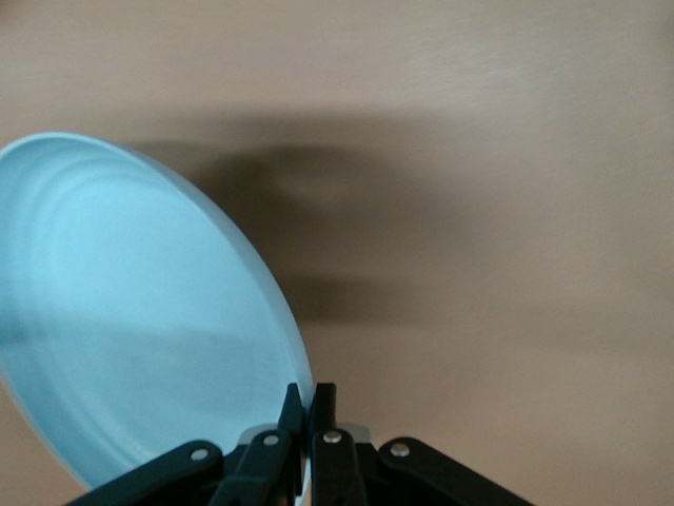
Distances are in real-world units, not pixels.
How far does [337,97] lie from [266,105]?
0.038 meters

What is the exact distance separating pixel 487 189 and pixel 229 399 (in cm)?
16.6

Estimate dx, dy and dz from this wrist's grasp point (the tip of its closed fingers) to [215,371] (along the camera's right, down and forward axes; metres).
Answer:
(-0.043, -0.009, 0.012)

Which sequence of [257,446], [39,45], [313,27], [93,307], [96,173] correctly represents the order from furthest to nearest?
[39,45] → [313,27] → [93,307] → [96,173] → [257,446]

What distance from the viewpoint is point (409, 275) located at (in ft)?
0.784

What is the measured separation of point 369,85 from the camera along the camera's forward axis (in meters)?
0.208

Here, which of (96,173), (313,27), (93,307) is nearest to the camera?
(96,173)

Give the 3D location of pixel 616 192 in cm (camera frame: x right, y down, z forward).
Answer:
(14.4, -3.2, 21.0)

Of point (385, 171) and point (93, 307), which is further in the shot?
point (385, 171)

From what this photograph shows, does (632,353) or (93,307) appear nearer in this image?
(93,307)

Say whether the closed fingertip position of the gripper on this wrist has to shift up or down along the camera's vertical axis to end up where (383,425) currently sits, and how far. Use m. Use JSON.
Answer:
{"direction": "down", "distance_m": 0.056}

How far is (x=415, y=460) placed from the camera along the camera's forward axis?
4.10 inches

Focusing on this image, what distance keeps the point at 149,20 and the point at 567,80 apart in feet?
0.701

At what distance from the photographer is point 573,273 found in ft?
0.744

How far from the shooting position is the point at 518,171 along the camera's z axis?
0.213 m

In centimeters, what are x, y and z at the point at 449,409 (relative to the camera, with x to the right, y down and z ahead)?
(7.2, 10.1, 26.6)

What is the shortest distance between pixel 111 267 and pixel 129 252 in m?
0.013

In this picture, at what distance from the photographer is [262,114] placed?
21.9cm

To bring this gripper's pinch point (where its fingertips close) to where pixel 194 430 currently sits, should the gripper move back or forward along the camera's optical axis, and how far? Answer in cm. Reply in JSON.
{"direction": "forward", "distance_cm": 2.5}

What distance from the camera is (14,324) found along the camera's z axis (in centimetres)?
18.3

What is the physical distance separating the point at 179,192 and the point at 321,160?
10.2cm

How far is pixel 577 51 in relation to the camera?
0.627ft

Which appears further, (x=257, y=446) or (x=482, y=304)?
(x=482, y=304)

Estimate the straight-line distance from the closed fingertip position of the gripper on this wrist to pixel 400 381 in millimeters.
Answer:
113

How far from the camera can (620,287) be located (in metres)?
0.225

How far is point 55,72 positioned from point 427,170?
0.702 ft

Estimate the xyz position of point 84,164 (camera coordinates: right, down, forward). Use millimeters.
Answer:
(-95, -34, 151)
